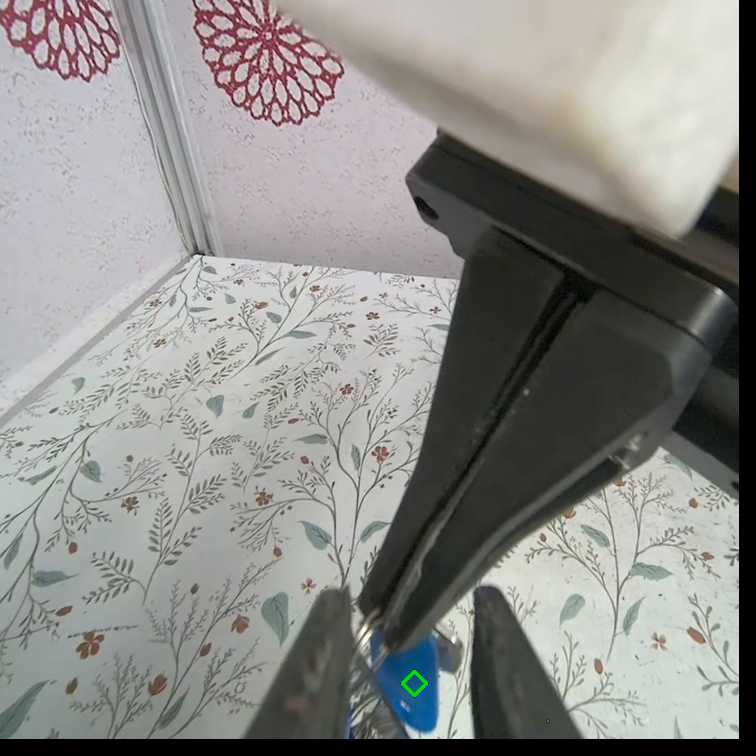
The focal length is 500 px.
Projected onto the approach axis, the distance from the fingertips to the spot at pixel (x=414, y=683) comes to 0.5 centimeters.
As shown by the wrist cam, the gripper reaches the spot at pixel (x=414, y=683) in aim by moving down.
